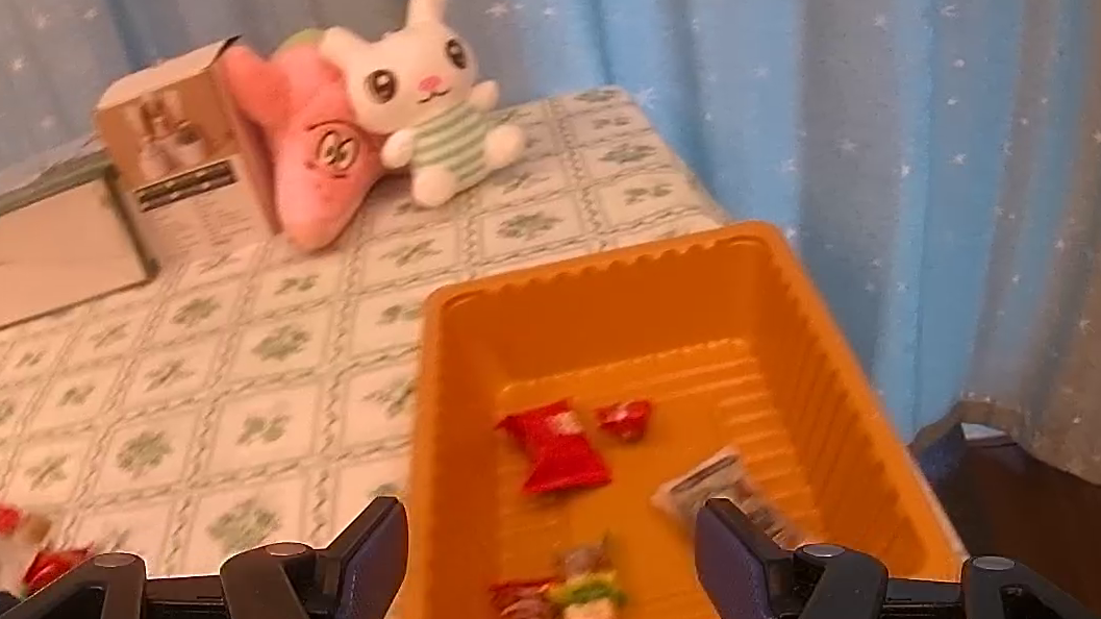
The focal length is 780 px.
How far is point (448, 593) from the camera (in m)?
0.314
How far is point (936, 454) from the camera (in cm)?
123.6
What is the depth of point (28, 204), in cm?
64.0
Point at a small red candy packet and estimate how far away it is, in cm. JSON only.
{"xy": [550, 432], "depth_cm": 40.8}
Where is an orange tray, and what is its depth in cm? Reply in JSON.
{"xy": [718, 328], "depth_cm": 46.9}
